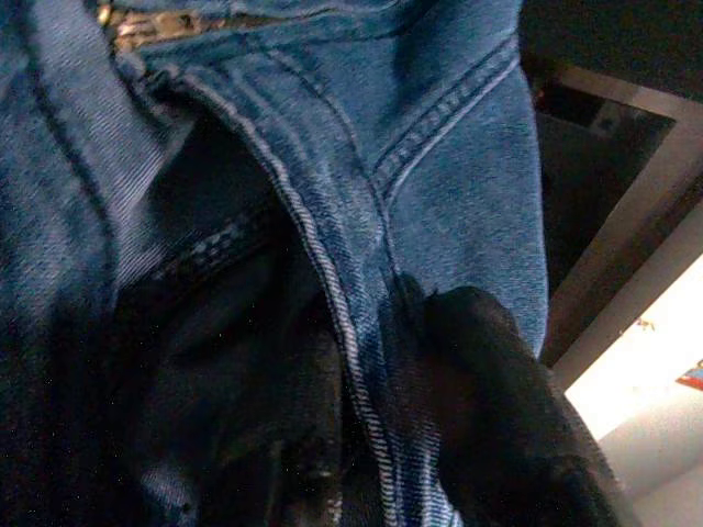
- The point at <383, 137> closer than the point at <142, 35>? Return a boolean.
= False
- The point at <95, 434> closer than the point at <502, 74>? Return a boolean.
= True
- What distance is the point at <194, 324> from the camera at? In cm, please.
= 9.4
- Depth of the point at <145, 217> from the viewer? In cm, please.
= 9.3
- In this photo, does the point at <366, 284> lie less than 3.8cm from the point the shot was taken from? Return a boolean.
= False
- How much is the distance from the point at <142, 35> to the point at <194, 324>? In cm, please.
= 6.1
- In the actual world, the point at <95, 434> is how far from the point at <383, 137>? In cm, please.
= 9.4
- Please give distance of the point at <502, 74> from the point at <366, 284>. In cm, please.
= 9.2
